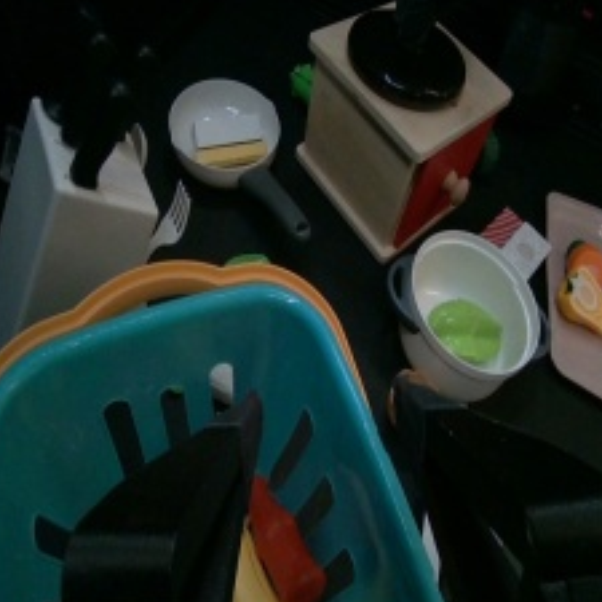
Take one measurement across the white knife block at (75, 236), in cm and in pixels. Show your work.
Physical span ≈ 11.0 cm
Endpoints: (1, 219), (149, 254)
Apparent span = √((149 − 1)² + (254 − 219)²) = 152 px
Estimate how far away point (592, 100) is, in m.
0.589
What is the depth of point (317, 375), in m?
0.235
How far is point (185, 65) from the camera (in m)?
0.488
